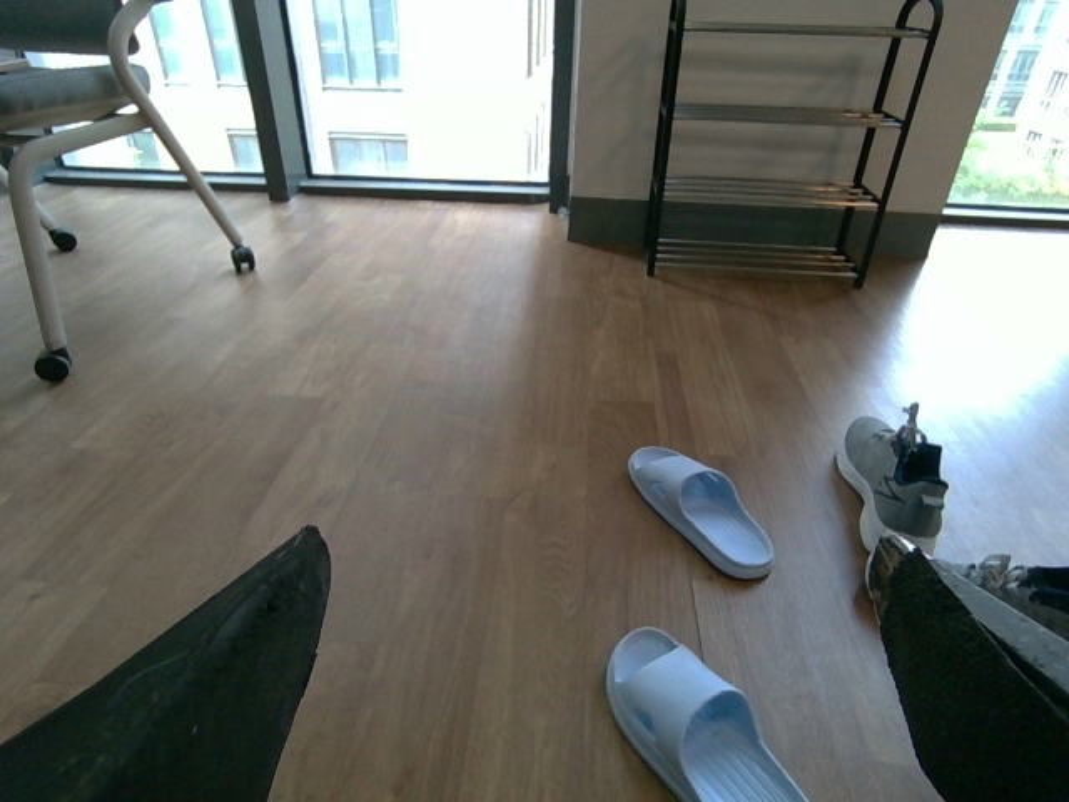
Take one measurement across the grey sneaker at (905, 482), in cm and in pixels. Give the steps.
True span ~ 9.8 cm
Endpoints: (858, 494), (939, 474)
Apparent span = sqrt((939 - 858)**2 + (494 - 474)**2) = 83 px
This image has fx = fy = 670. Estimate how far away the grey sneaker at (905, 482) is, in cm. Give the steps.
Distance from the camera = focal length * true span / apparent span = 670 * 9.8 / 83 = 79.1 cm
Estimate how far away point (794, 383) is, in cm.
112.6
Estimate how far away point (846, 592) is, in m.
0.74
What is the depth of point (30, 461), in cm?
92.1
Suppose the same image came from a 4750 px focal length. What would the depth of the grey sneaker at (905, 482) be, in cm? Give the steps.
Distance from the camera = focal length * true span / apparent span = 4750 * 9.8 / 83 = 560.8 cm
